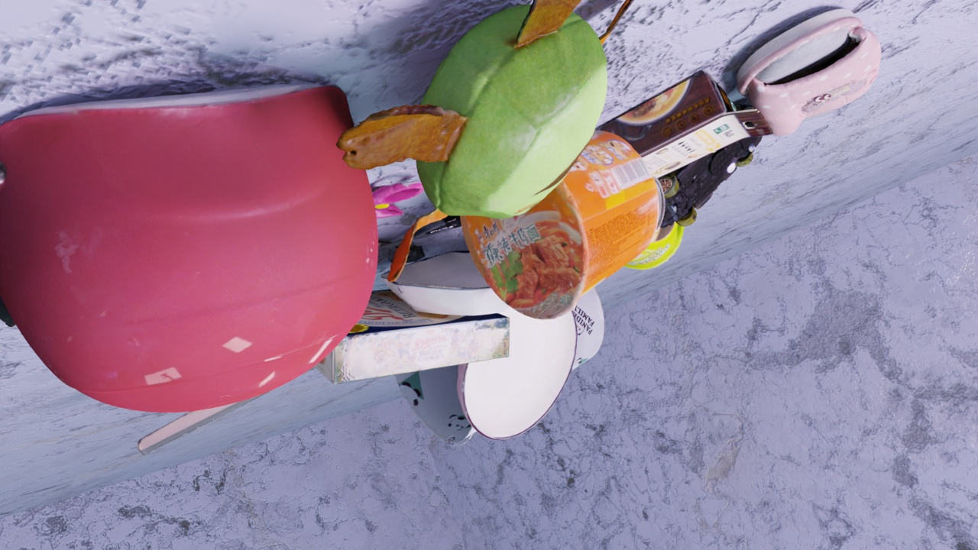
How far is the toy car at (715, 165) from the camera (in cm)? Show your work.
Endpoints: (765, 121), (660, 235)
Real size ≈ 16.2 cm
Size in pixels = sqrt((765 - 660)^2 + (235 - 121)^2) = 155 px
Focal length ≈ 700 px
Depth = focal length * real size / size in pixels = 700 * 16.2 / 155 = 73.2 cm
